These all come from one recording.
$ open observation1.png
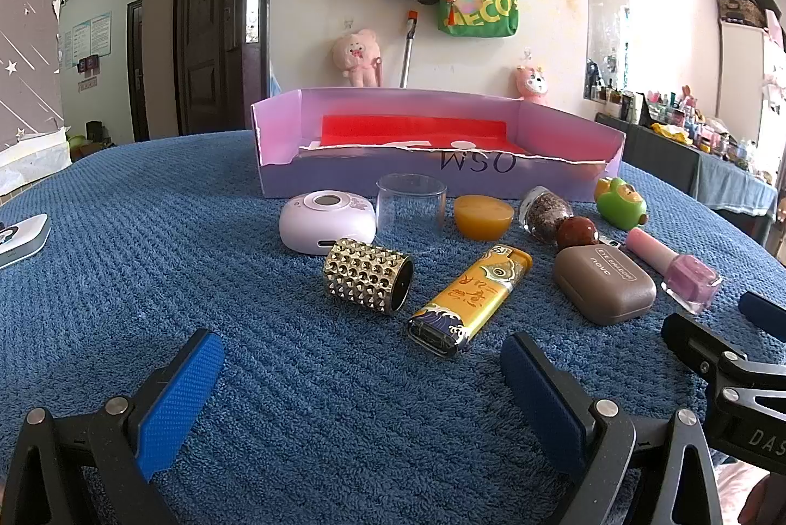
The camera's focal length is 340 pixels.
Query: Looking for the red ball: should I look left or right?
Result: Right.
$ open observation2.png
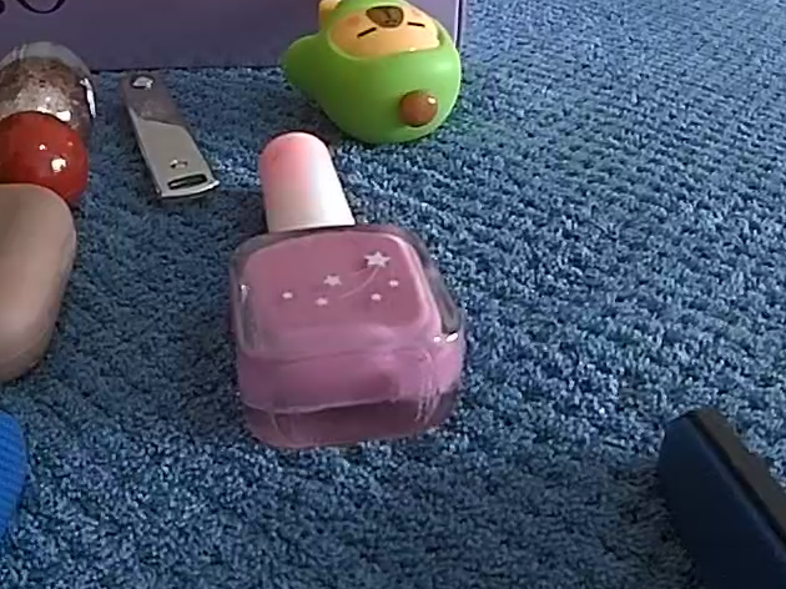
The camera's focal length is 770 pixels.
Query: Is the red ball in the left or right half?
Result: Left.
